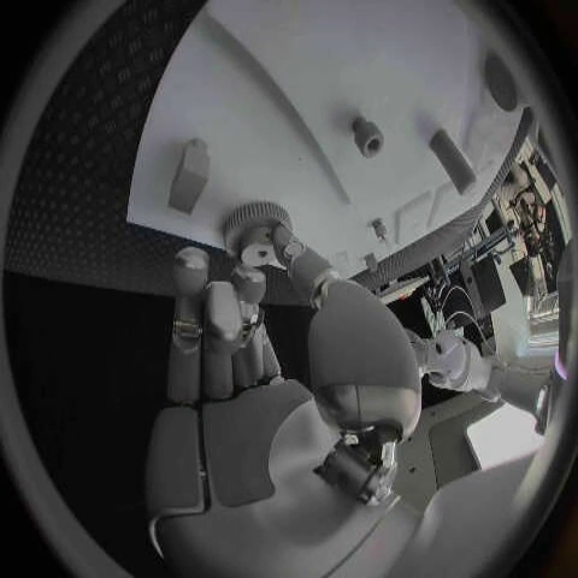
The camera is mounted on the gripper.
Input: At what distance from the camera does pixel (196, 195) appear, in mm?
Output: 64 millimetres
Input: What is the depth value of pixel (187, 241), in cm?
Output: 12.8 centimetres
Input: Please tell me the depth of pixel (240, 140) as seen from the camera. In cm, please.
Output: 7.2 centimetres
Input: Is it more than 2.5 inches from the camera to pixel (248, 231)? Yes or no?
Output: yes
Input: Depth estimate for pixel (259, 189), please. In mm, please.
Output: 105 millimetres
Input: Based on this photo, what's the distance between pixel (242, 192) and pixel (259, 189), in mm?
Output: 12 millimetres
